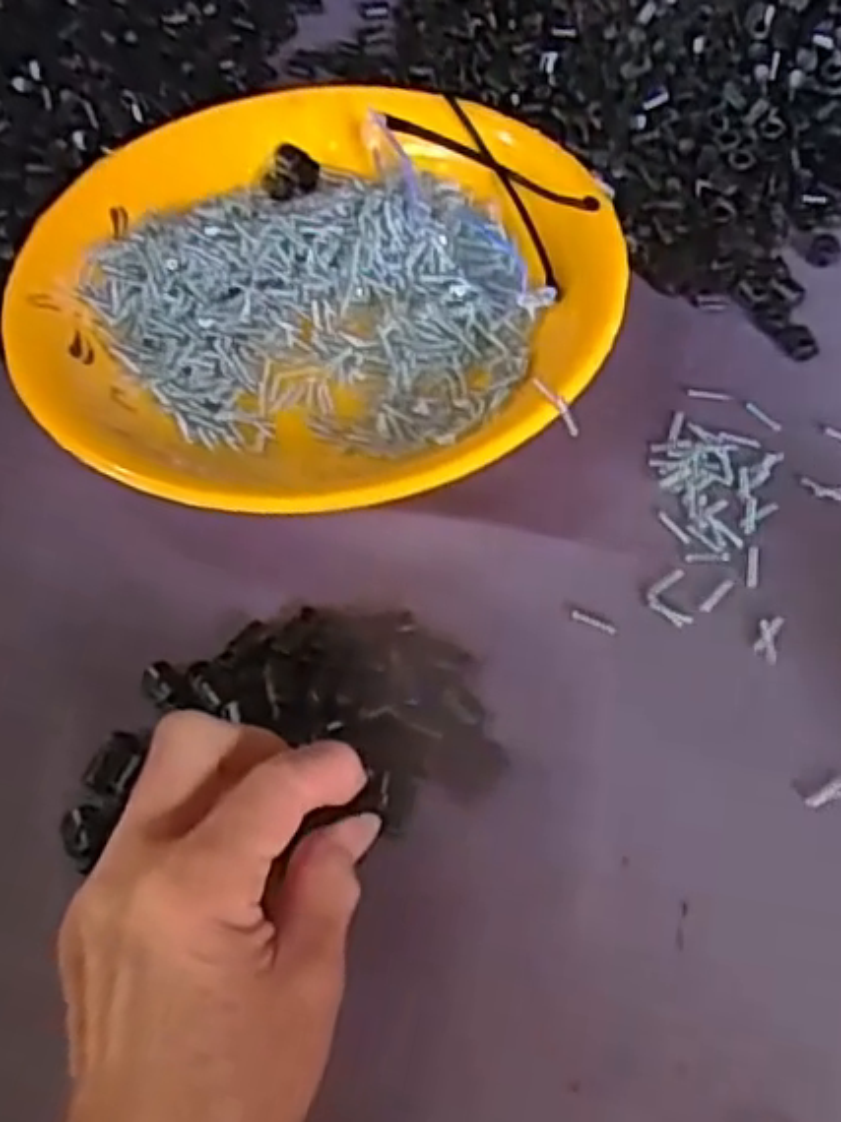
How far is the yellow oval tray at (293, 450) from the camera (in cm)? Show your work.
Edges: (4, 293), (630, 293)
True size ≈ 25.9 cm
Size in pixels = 630 - 4 = 626 px
Focal length ≈ 1120 px
Depth = focal length * true size / size in pixels = 1120 * 25.9 / 626 = 46.3 cm
